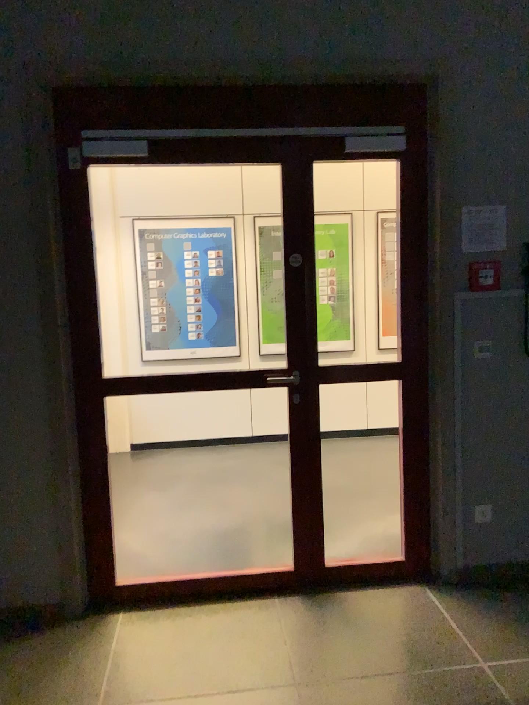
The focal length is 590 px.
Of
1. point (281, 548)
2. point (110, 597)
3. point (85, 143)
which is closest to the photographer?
point (85, 143)

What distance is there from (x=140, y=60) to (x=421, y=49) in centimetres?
126

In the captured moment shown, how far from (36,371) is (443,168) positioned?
6.82ft

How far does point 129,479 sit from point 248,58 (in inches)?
128

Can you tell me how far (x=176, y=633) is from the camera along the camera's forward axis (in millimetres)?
2539

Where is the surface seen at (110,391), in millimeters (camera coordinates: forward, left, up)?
(2691, 704, -213)

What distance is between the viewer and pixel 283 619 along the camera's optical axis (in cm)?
261

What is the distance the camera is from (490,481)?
287 cm

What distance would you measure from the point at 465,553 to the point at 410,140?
2.02m

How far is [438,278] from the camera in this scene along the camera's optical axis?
9.02 feet

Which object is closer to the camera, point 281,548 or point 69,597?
point 69,597

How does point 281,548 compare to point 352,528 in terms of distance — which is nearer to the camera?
point 281,548

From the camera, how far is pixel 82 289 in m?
2.65

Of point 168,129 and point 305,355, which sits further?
point 305,355

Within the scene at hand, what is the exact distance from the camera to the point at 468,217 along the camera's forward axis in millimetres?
2729

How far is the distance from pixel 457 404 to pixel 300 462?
806 millimetres

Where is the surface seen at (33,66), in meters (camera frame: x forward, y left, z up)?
(2.49, 0.98, 1.18)

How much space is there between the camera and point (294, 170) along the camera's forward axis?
267 centimetres

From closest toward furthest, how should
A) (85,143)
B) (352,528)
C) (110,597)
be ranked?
(85,143), (110,597), (352,528)

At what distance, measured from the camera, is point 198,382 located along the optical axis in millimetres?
2775

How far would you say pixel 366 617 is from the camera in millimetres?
2609

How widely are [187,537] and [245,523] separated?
1.30 ft

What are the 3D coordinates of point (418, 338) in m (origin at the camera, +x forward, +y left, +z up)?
(2.78, -0.74, 0.03)
